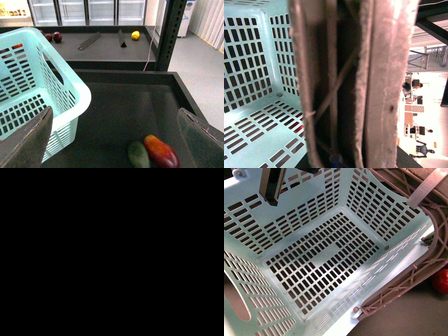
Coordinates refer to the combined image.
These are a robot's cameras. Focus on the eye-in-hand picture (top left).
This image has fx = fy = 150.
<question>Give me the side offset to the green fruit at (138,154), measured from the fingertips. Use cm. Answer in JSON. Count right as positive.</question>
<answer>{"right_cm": 9.6}</answer>
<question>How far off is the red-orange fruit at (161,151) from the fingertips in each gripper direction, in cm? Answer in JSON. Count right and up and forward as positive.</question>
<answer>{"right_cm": 16.2, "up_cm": -33.1, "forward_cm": 19.6}</answer>
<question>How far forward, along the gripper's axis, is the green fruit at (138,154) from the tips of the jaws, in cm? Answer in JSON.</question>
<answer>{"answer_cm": 19.0}</answer>
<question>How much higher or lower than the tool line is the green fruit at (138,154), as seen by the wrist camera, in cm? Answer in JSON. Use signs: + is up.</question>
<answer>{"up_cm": -33.7}</answer>
